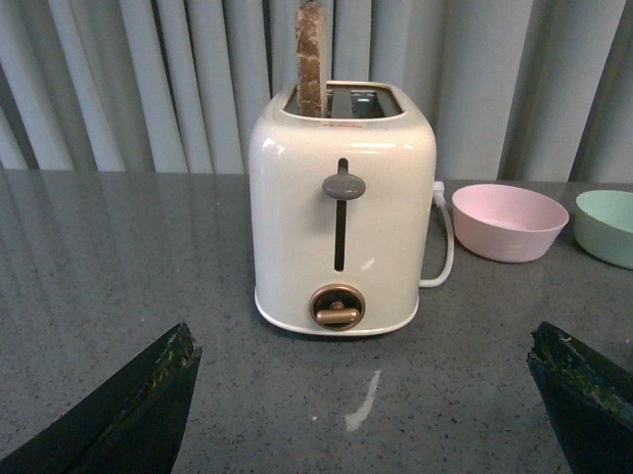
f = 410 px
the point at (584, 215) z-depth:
41.3 cm
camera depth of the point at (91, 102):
57.0 cm
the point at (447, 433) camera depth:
24.0 cm
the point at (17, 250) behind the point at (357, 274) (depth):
14.9 cm
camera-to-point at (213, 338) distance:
30.7 cm
